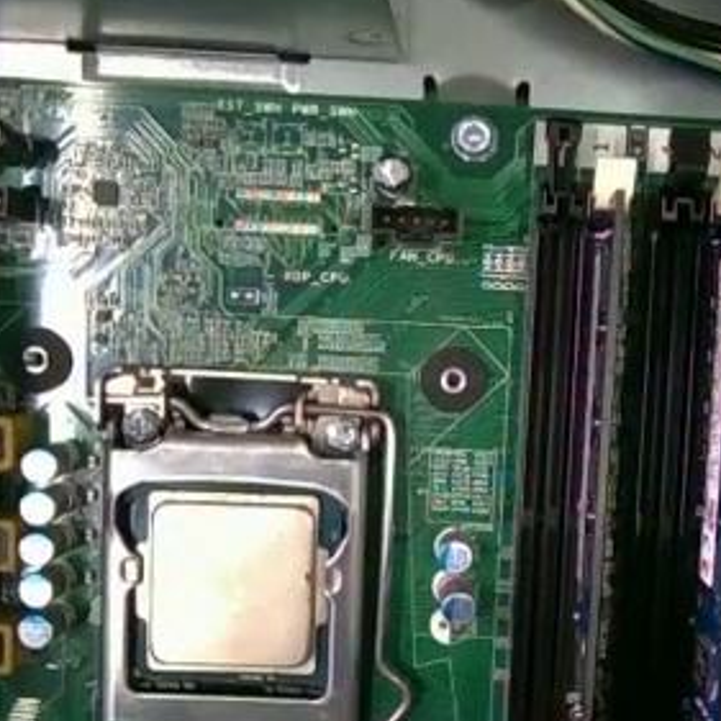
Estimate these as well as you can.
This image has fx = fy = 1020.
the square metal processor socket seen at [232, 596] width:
3.0 centimetres
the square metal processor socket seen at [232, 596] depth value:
18.1 centimetres
